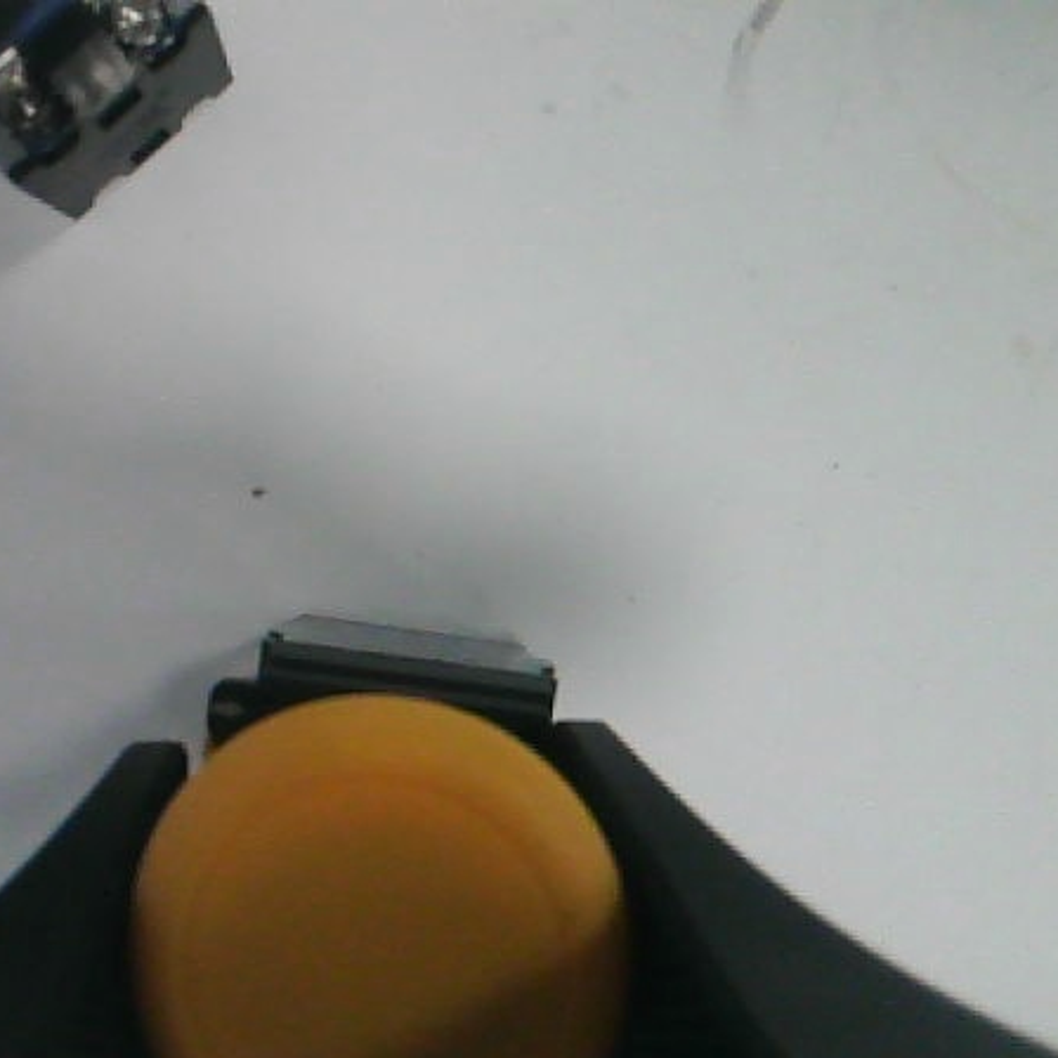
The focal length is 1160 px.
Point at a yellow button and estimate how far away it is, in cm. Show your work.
Position in the image: (379, 903)
Opposite edges: (133, 915), (622, 915)
Size in the image = 622 - 133 = 489 px
Actual size: about 3.8 cm
Depth = focal length * actual size / size in the image = 1160 * 3.8 / 489 = 9.0 cm
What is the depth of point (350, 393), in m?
0.165
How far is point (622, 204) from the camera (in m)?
0.163
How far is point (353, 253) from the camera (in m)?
0.164
